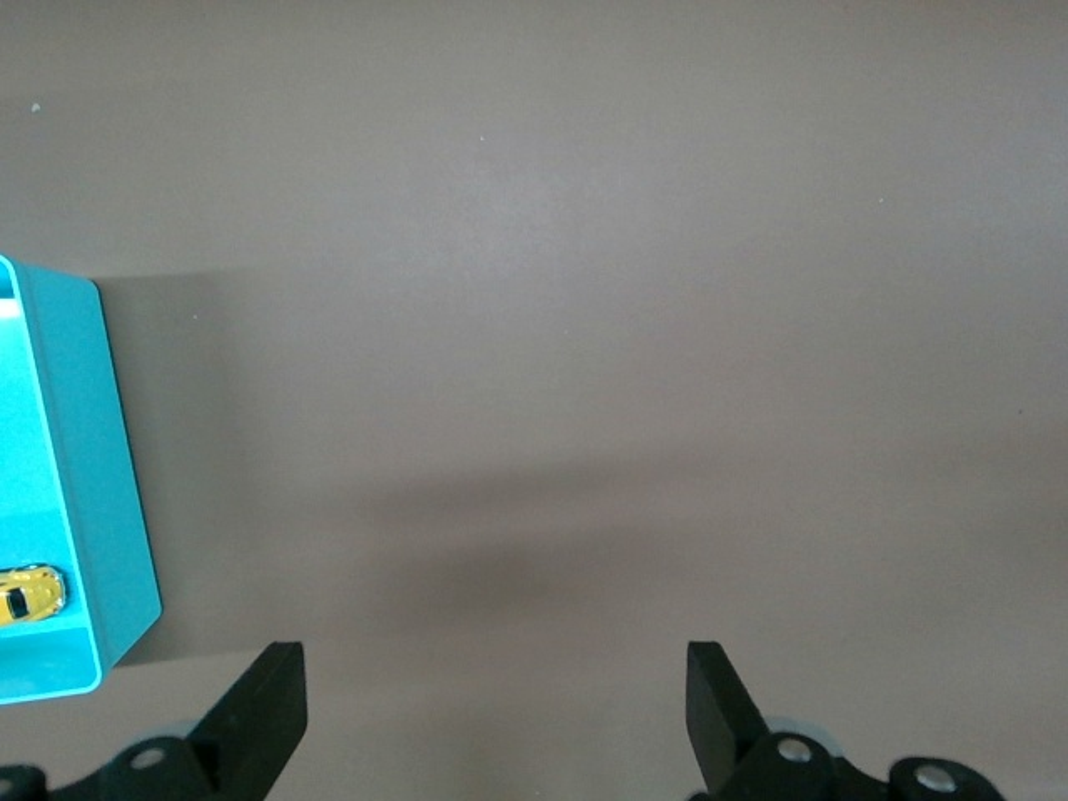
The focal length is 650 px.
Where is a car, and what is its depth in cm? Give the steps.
Position in the image: (27, 594)
Endpoints: (32, 566), (32, 621)
Size in the image = 621 − 566 = 55 px
Real size ≈ 4.5 cm
Depth = focal length × real size ÷ size in the image = 650 × 4.5 ÷ 55 = 53.2 cm
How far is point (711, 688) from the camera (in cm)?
12.6
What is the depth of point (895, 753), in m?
0.620
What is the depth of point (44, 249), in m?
0.530
